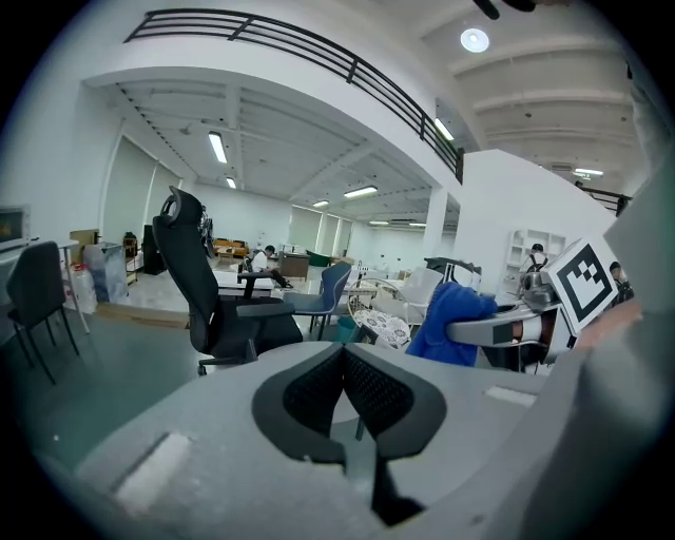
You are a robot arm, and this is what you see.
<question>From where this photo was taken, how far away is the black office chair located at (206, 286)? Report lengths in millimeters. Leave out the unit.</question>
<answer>684</answer>
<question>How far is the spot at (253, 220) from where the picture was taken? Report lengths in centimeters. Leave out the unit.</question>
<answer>498.1</answer>
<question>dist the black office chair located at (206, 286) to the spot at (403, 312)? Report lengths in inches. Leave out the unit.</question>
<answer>61.3</answer>
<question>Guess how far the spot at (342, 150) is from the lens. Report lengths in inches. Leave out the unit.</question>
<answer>94.6</answer>
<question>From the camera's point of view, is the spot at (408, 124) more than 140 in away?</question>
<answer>No.</answer>
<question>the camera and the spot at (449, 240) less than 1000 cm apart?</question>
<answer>Yes.</answer>
